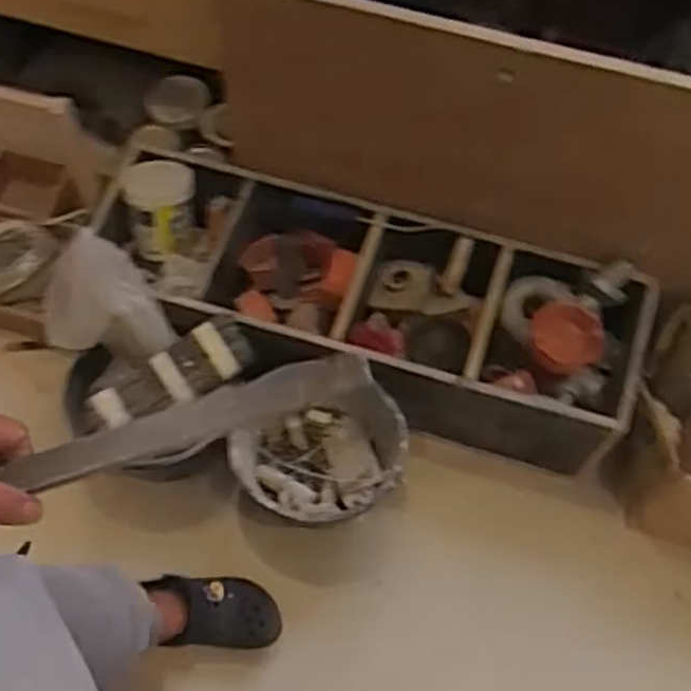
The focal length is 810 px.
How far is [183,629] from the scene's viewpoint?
1160 mm

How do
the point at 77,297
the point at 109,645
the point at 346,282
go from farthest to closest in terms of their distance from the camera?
the point at 346,282, the point at 77,297, the point at 109,645

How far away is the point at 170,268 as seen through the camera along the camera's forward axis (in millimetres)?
1390

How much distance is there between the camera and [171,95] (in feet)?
5.278

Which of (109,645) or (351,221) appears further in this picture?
(351,221)

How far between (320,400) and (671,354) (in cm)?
56.1

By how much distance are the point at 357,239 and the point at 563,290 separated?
1.118 feet

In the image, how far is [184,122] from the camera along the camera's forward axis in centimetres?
159.9

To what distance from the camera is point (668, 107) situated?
42.41 inches

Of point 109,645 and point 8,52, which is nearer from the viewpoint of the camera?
point 109,645

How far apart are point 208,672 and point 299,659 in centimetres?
14.6

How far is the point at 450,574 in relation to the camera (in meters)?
1.293

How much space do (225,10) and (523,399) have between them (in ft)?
2.618

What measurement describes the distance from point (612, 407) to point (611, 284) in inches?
7.51

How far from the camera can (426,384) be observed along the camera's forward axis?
1265 mm

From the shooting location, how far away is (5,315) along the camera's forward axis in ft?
4.768

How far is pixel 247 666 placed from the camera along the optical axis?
121.3 centimetres

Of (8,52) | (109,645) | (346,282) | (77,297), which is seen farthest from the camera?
(8,52)

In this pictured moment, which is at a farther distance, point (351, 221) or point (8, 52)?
point (8, 52)

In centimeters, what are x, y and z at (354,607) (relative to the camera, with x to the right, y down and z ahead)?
(1.5, 43.1, 127.6)

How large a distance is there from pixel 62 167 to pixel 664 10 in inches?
43.61

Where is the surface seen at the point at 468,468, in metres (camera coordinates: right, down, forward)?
(0.207, 0.214, 1.363)

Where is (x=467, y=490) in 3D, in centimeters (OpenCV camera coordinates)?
(20.5, 25.0, 135.0)
